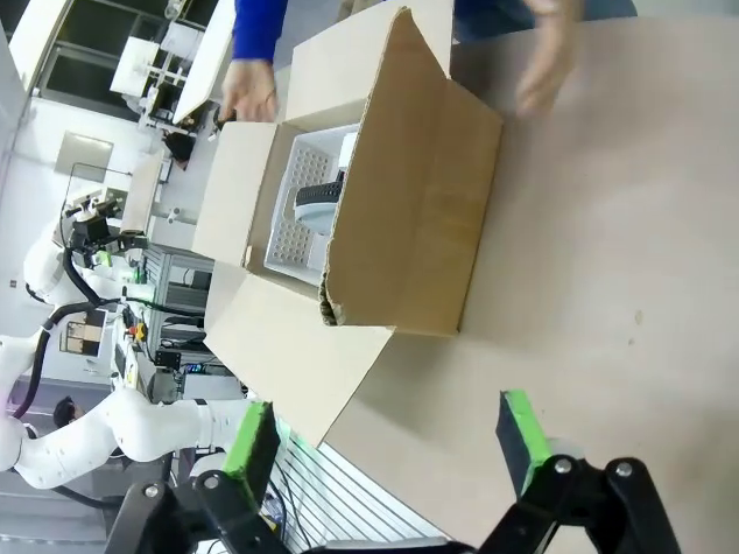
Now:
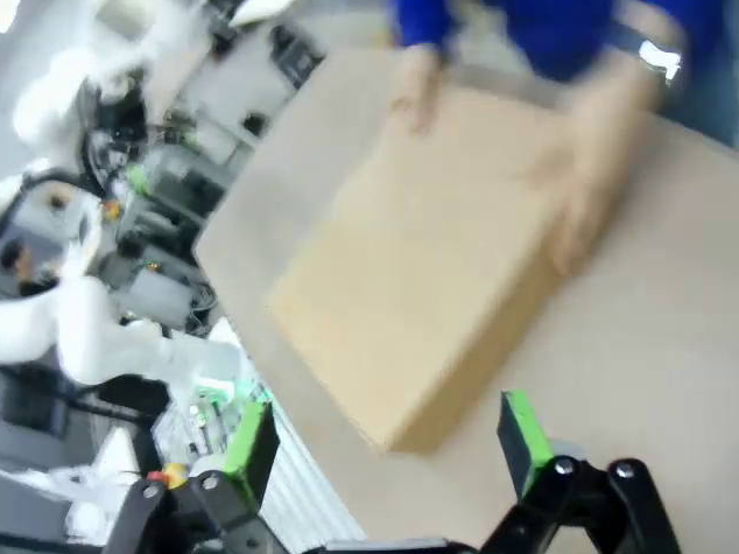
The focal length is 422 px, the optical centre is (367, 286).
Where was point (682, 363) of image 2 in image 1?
[569, 217]
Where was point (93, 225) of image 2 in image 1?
[126, 355]
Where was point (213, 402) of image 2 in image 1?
hidden
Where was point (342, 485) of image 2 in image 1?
[360, 456]
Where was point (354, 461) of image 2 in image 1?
[361, 431]
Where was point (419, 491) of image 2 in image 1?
[412, 431]
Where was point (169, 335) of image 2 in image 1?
[205, 402]
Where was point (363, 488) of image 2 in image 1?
[374, 450]
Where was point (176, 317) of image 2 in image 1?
hidden
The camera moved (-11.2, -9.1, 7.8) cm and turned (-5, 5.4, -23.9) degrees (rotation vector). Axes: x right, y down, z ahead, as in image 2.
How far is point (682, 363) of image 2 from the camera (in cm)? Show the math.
In image 1: (569, 217)
Lens distortion: too large to triangulate
Depth by eye ≈ 30.4 cm
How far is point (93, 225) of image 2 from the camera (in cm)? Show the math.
In image 1: (126, 355)
Lens distortion: too large to triangulate
Depth by eye ≈ 197.8 cm
